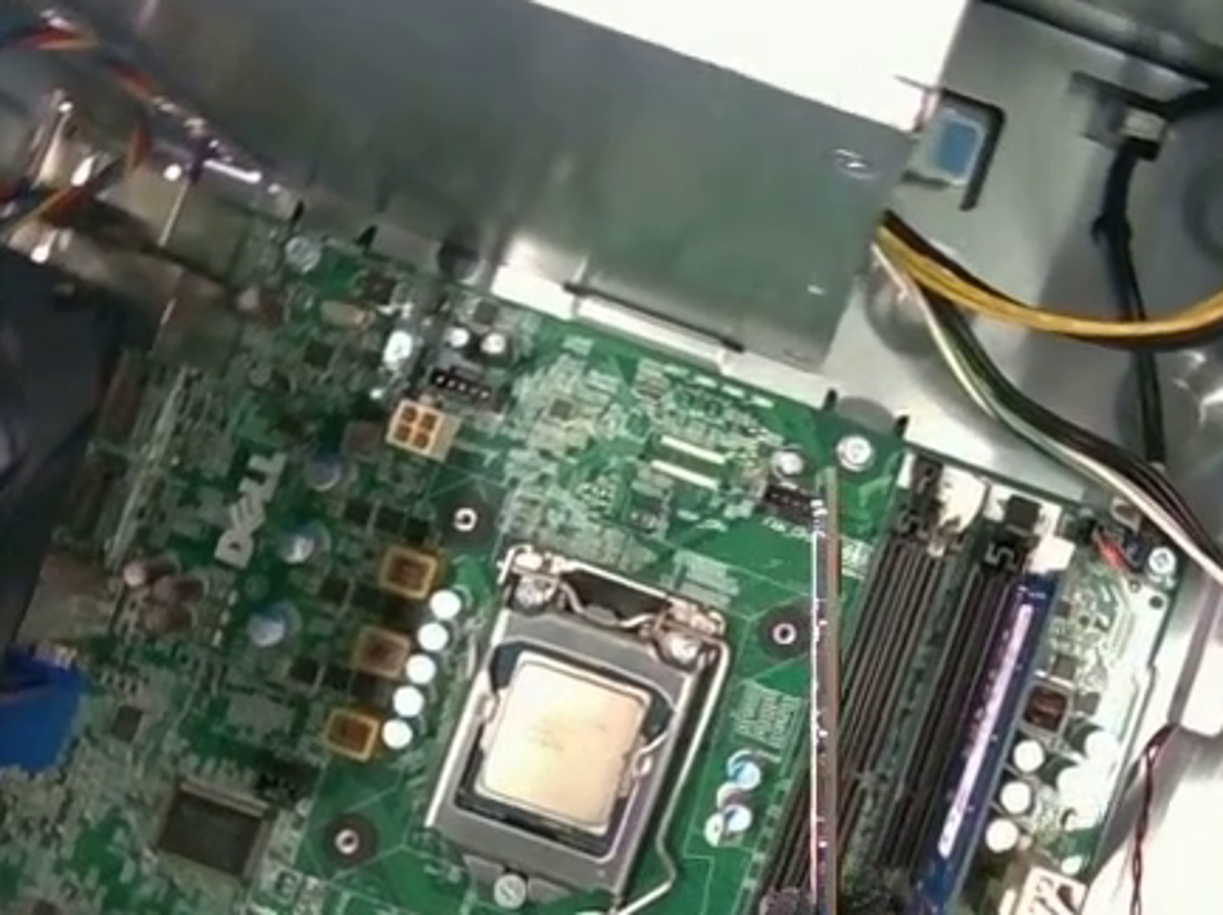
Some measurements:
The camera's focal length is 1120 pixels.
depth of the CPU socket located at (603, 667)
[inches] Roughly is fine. Around 10 in.
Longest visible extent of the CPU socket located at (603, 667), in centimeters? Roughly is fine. Around 7 cm.
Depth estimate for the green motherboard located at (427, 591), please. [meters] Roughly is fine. Around 0.25 m.
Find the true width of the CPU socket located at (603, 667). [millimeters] Around 49 mm.
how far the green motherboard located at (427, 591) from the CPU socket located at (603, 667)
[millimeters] Around 43 mm.
